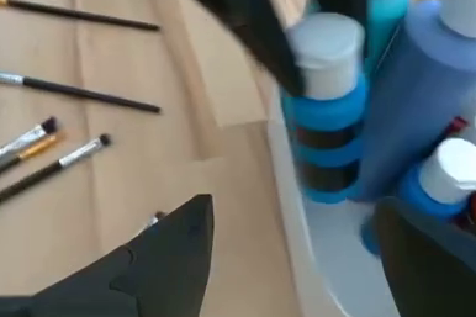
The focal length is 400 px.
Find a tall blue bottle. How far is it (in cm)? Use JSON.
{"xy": [445, 52], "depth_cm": 17.9}
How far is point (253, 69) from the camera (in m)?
0.347
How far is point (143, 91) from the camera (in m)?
0.318
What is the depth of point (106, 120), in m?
0.299
